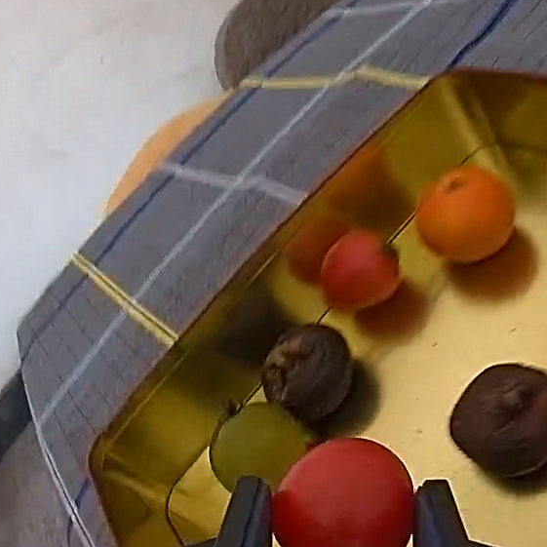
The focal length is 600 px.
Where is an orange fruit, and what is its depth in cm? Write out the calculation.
Pixel: (466, 216)
Edges: (433, 182), (500, 249)
Size in the image = √((500 − 433)² + (249 − 182)²) = 95 px
True size ≈ 3.7 cm
Distance from the camera = focal length × true size / size in the image = 600 × 3.7 / 95 = 23.4 cm
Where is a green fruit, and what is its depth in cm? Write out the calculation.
Pixel: (259, 441)
Edges: (220, 482), (289, 413)
Size in the image = √((289 − 220)² + (482 − 413)²) = 98 px
True size ≈ 3.6 cm
Distance from the camera = focal length × true size / size in the image = 600 × 3.6 / 98 = 22.0 cm
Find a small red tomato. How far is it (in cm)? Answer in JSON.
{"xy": [346, 502], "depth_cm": 11.5}
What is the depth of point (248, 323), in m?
0.25
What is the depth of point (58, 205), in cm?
152.9
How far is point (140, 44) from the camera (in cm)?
143.7
